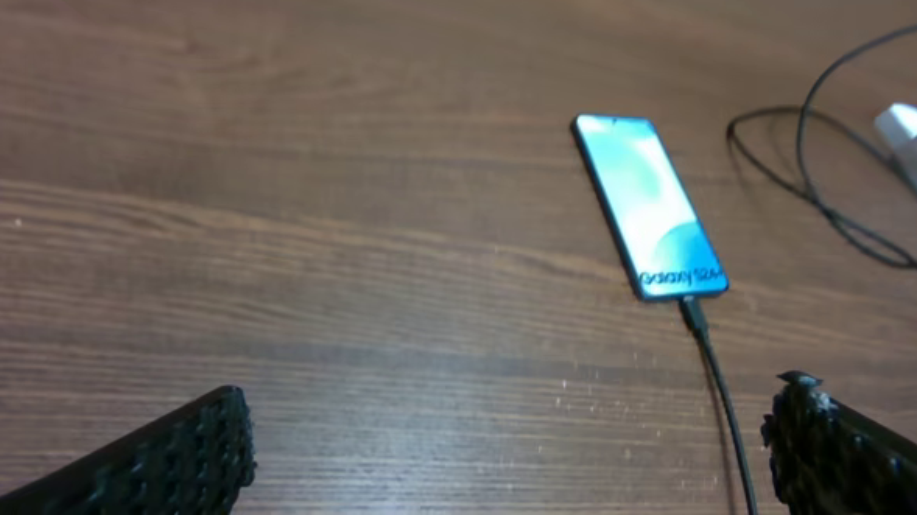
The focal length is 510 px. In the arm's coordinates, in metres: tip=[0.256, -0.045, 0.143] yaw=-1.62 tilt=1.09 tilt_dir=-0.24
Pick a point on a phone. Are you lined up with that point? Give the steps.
Phone: pixel (662, 241)
Going straight down, the gripper lands at: (369, 507)
Error right in the image ≈ 0.174 m
Error up in the image ≈ 0.170 m
Image right, in the arm's axes = (cos(yaw), sin(yaw)) = (cos(-1.62), sin(-1.62)) = (-0.049, -0.999)
Image up, in the arm's axes = (-sin(yaw), cos(yaw)) = (0.999, -0.049)
Move = error right · image right + error up · image up = 0.174 · (-0.049, -0.999) + 0.170 · (0.999, -0.049) = (0.161, -0.182) m
Goal = tip + move = (0.256, -0.045) + (0.161, -0.182) = (0.417, -0.227) m
Distance to move = √(0.161² + (-0.182)²) = 0.243 m
Lined up (within 0.02 m)? 0.243 ≥ 0.02, so no
